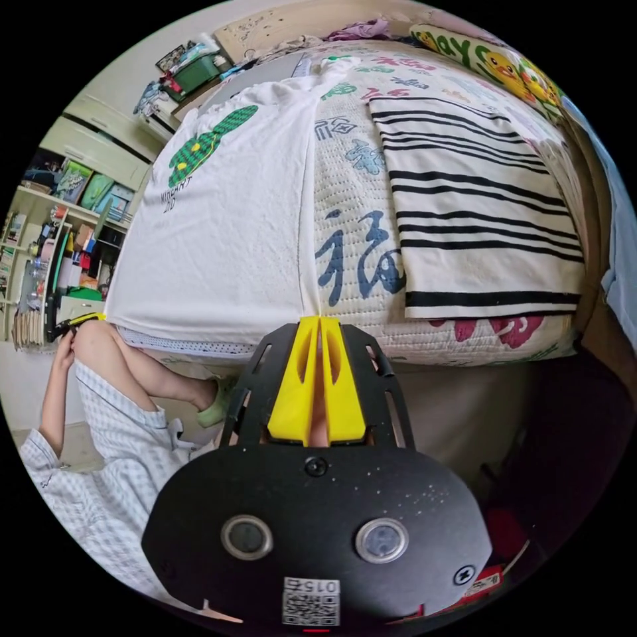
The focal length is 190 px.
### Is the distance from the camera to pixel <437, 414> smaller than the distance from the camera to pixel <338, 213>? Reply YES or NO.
NO.

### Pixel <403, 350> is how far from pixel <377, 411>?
About 15.5 centimetres.

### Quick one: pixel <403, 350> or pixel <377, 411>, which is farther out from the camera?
Pixel <403, 350>.

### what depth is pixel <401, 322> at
About 18.0 centimetres.

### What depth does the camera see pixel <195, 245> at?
About 22.5 centimetres.

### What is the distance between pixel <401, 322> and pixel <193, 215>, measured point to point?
About 34.3 centimetres.

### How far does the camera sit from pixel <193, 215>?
About 23.6 centimetres.

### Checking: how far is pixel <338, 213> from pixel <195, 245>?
About 20.6 centimetres.

